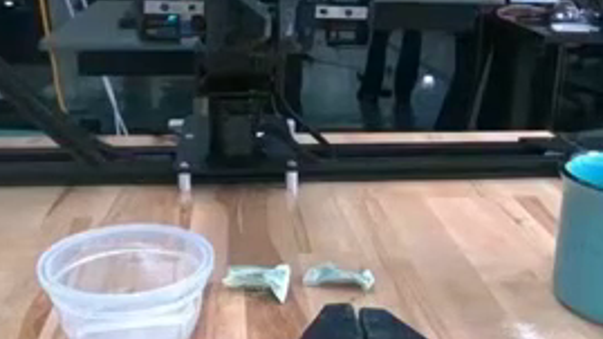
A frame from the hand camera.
From where this photo was taken, how far away is the spot at pixel (164, 306)? No need to be exact.
That's 0.43 m.

camera to the spot at pixel (207, 95) distance pls
No need to be exact.
0.73 m.

which one is more distant the spot at pixel (453, 153) or the spot at pixel (498, 297)
I think the spot at pixel (453, 153).

State how much farther from the camera the spot at pixel (514, 84) is than the spot at pixel (227, 151). No need to be exact.
By about 2.07 m.

Depth of the spot at pixel (539, 106) from the viewer? No need to be exact.
Maybe 2.83 m.

